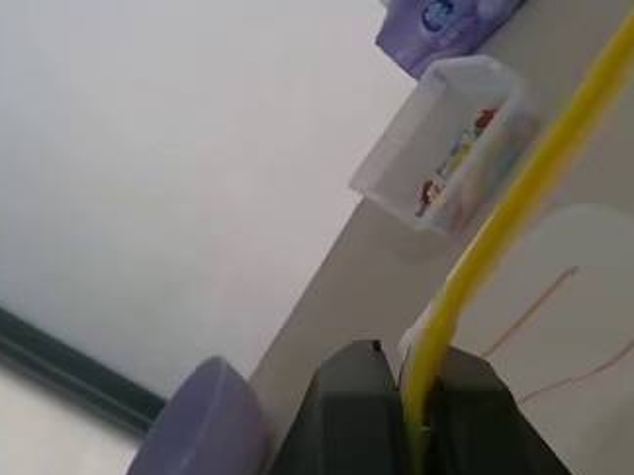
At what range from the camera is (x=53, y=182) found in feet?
2.693

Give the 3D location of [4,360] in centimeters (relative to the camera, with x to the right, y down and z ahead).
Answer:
(-32.8, 13.0, 80.6)

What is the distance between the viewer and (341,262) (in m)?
0.640

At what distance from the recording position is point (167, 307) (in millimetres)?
863

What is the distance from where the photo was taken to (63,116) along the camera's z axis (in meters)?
0.813

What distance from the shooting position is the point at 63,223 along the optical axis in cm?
82.7

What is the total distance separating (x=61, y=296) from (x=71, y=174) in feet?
0.428

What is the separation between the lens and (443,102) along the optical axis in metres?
0.552

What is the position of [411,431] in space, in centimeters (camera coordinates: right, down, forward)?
(0.9, 1.9, 7.4)

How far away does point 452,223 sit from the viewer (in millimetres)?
444

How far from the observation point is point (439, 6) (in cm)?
67.3

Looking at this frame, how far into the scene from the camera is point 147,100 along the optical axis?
32.53 inches

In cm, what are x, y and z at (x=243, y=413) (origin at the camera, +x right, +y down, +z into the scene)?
(-4.7, 11.3, 49.0)

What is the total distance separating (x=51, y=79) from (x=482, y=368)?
0.799 m

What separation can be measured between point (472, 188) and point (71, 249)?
53.1cm
